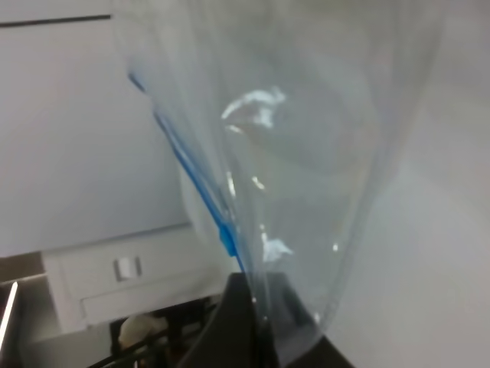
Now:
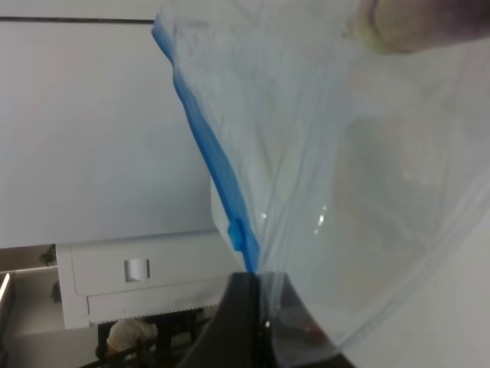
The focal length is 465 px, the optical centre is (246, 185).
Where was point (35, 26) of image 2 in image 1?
out of view
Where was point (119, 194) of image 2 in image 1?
[87, 197]
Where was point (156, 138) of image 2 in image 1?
[116, 135]
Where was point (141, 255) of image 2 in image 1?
[130, 254]
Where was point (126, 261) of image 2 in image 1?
[115, 260]
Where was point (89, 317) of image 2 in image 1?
[86, 319]
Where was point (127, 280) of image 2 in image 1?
[119, 280]
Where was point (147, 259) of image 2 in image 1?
[136, 257]
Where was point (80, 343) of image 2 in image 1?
[95, 342]
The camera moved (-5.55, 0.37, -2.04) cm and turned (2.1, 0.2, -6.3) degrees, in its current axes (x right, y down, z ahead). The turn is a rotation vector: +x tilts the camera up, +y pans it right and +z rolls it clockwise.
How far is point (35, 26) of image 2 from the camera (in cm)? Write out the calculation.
Match in image 1: out of view, so can't triangulate
Estimated depth: about 70.2 cm
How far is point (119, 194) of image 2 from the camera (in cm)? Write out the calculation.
Match in image 1: (87, 197)
Lens distortion: small
Corrected for the turn = (87, 197) rotated by (-2.1, -0.2, 6.3) degrees = (84, 196)
Parallax in x = 84 - 119 = -35 px
Pixels from centre = 84 - 246 = -162 px
Depth = (focal length * move right - pixels from centre * move ahead) / parallax = (465 * (-5.55) - (-162) * (-2.04)) / (-35) = (-2580.75 - 330.48) / (-35) = -2911.23 / (-35) = 83.2 cm
